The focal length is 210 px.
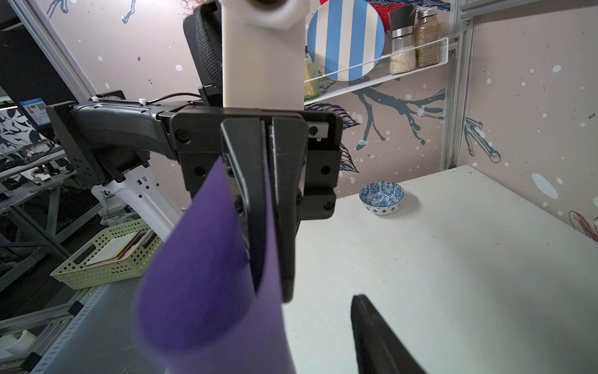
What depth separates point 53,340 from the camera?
0.54 metres

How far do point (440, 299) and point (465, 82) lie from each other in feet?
1.89

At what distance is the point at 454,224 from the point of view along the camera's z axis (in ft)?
1.69

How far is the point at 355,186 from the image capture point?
2.601 ft

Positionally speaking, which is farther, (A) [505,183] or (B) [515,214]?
(A) [505,183]

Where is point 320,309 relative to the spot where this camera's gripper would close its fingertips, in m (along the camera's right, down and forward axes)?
(0.042, 0.189, 0.337)

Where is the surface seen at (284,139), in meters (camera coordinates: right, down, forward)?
(-0.008, -0.021, 0.105)

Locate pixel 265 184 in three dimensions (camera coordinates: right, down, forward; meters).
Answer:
(-0.014, 0.000, 0.086)

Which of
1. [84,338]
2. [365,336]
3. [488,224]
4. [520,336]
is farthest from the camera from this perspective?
[84,338]

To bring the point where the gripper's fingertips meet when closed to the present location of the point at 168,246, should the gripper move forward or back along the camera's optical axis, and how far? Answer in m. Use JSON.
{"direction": "back", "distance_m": 0.050}

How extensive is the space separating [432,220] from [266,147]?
0.57 m

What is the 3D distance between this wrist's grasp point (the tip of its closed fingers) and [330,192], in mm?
75

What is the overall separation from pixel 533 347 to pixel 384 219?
32.8 centimetres

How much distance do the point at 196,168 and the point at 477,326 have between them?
473 mm

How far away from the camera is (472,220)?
1.679 ft

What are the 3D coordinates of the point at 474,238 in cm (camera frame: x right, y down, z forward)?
(39.3, 11.2, 47.3)

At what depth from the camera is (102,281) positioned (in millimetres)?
674

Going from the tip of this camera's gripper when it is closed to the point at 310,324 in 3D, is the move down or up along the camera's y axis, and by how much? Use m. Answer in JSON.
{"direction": "down", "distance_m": 0.206}

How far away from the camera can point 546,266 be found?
0.39 meters

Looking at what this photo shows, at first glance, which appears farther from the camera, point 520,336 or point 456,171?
point 456,171

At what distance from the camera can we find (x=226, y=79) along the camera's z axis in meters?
0.12

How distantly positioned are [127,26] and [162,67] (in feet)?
0.33

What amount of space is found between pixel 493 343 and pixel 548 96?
0.48 meters

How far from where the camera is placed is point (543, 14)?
413mm

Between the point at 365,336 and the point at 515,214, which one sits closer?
the point at 365,336

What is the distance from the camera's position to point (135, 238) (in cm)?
78.4

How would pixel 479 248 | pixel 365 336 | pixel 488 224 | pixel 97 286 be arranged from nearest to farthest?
1. pixel 365 336
2. pixel 479 248
3. pixel 488 224
4. pixel 97 286
